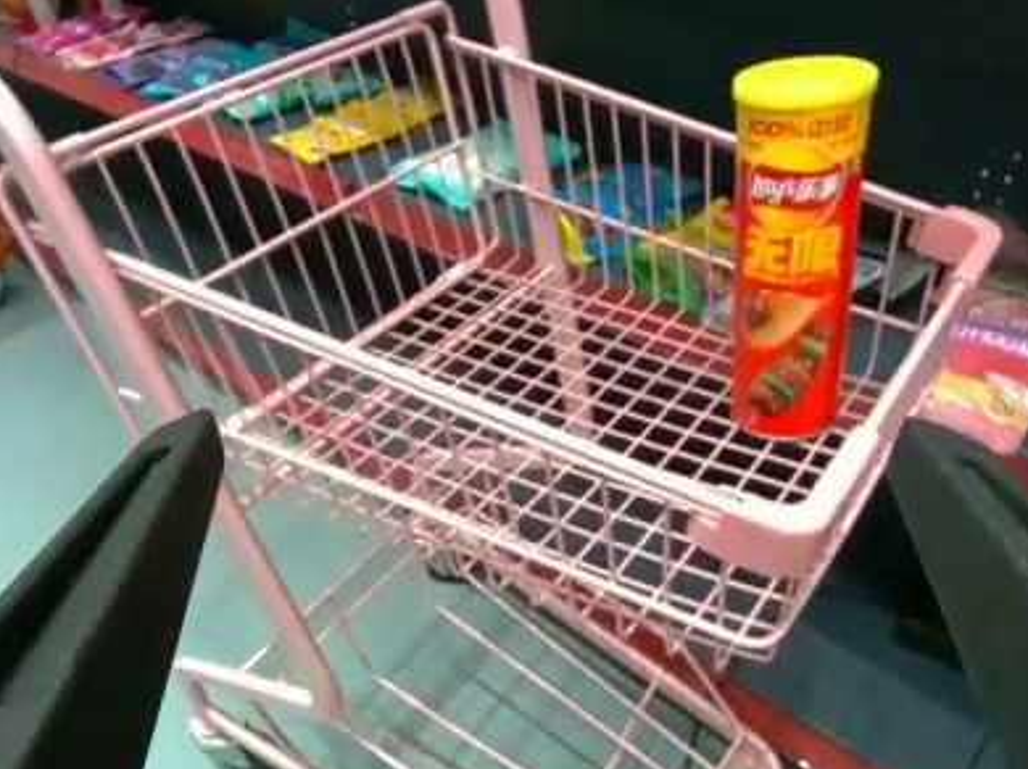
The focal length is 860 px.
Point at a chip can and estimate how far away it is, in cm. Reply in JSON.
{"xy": [805, 246], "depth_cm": 44.7}
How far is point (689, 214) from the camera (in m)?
0.929
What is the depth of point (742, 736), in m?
0.895
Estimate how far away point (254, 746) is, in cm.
93.7
